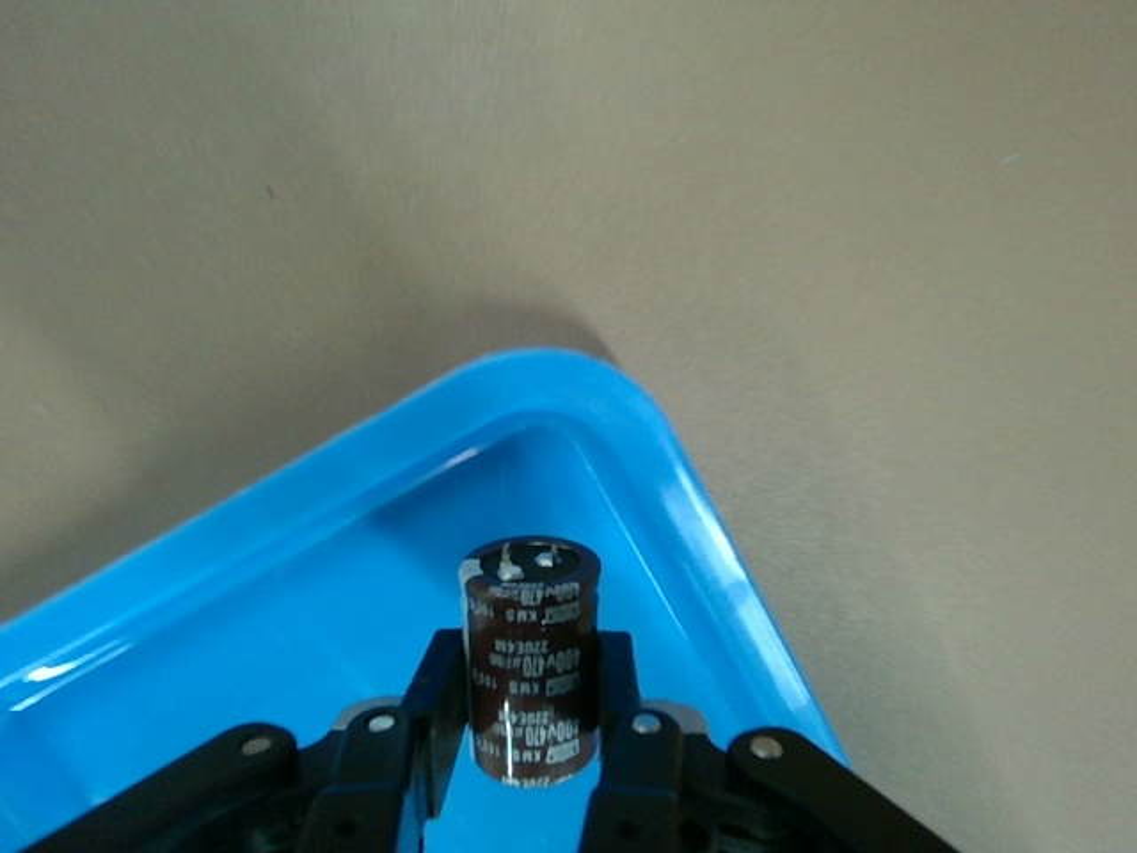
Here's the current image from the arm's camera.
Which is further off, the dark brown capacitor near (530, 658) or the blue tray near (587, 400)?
the blue tray
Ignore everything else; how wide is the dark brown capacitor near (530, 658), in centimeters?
2.8 centimeters
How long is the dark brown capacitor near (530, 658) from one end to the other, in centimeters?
5.3 centimeters
